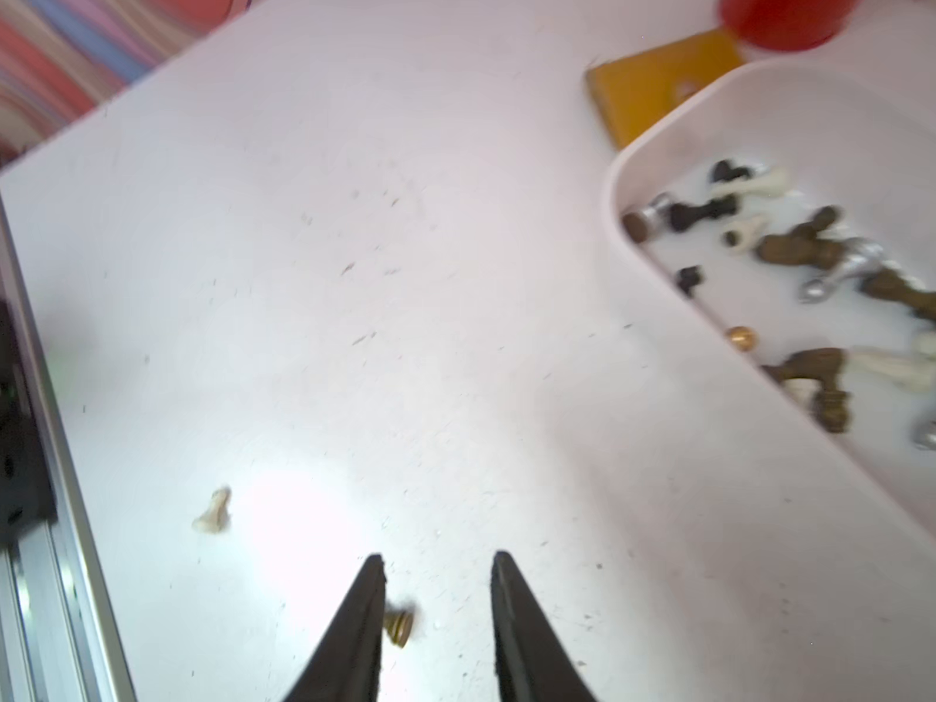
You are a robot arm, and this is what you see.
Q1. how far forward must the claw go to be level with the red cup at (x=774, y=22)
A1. 315 mm

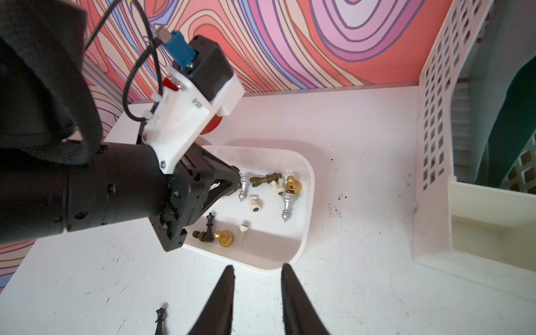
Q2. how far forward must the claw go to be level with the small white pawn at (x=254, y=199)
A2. 218 mm

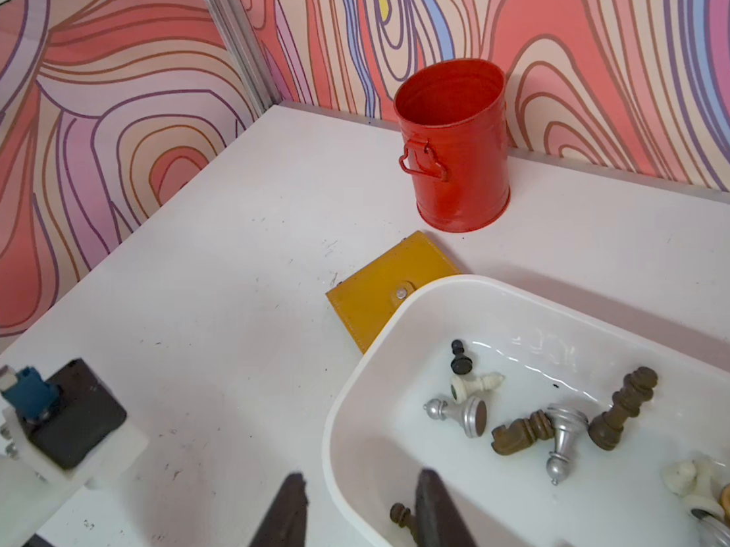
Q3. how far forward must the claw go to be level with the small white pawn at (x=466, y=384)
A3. 182 mm

